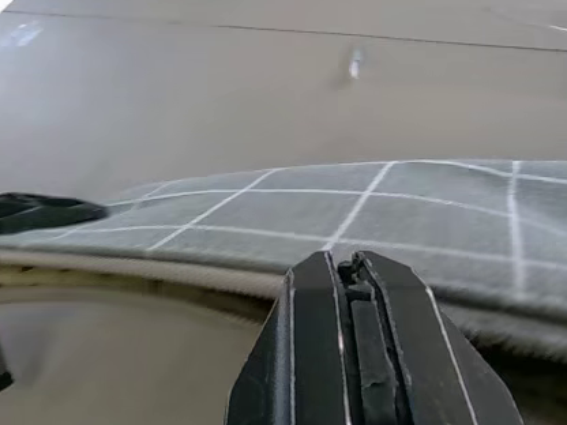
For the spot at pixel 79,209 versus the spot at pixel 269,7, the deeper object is the spot at pixel 269,7.
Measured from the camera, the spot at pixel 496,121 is 21.8 cm away.
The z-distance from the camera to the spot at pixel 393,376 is 6.2 cm.
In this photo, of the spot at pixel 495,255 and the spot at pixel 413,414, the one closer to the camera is the spot at pixel 413,414.
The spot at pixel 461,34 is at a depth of 25.8 cm.
